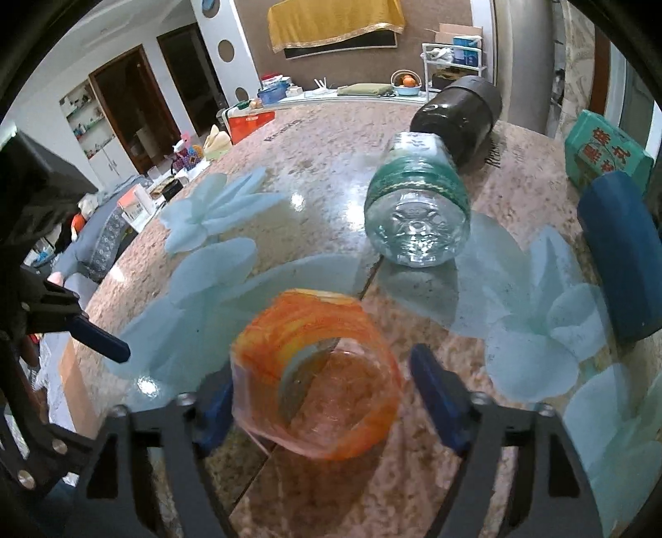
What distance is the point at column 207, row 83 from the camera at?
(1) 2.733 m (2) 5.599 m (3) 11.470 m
1
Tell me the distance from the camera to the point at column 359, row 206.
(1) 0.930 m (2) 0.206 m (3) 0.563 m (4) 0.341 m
2
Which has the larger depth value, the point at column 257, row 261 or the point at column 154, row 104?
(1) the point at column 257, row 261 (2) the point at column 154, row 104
2
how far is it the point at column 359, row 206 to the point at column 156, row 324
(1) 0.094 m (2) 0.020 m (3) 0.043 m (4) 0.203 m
4
